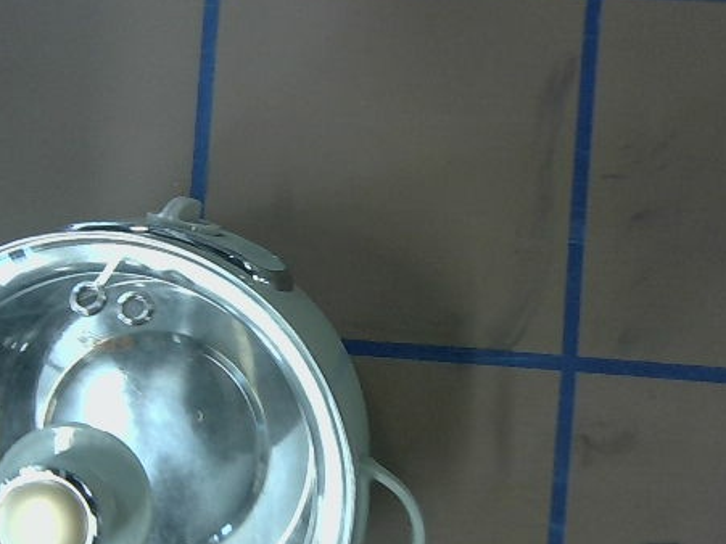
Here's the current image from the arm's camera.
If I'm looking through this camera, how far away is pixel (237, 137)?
Its depth is about 479 millimeters.
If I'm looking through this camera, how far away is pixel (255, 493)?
Its depth is about 387 millimeters.
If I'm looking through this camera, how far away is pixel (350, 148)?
Its depth is about 477 millimeters.
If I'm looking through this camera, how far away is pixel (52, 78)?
Its depth is about 483 millimeters.
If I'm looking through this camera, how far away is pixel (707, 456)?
Its depth is about 470 millimeters.
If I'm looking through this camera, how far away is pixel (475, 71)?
Its depth is about 475 millimeters.
